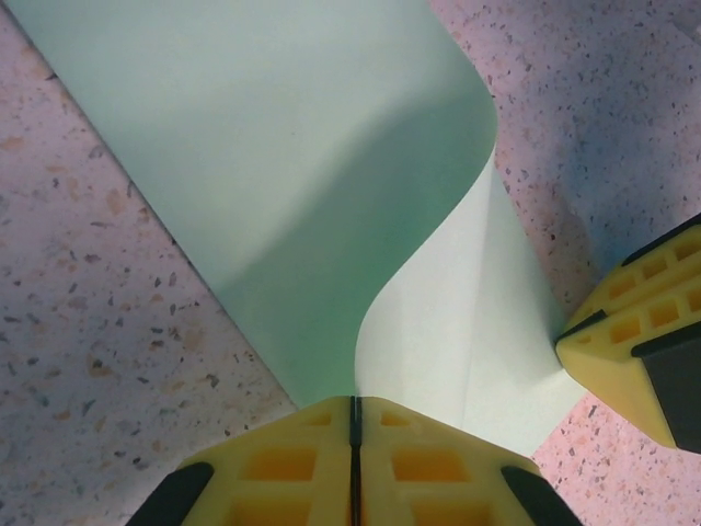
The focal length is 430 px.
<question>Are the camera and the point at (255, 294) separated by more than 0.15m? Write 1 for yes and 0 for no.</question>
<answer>0</answer>
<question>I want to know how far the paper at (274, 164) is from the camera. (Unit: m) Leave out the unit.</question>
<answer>0.109</answer>
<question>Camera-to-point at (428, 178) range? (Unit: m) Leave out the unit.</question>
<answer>0.129</answer>
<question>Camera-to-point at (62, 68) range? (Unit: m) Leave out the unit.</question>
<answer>0.089</answer>
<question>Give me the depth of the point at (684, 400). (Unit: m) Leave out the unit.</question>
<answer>0.116</answer>
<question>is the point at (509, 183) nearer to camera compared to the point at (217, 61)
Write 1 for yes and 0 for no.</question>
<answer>0</answer>
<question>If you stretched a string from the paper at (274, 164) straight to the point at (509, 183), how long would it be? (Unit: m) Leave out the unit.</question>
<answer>0.080</answer>
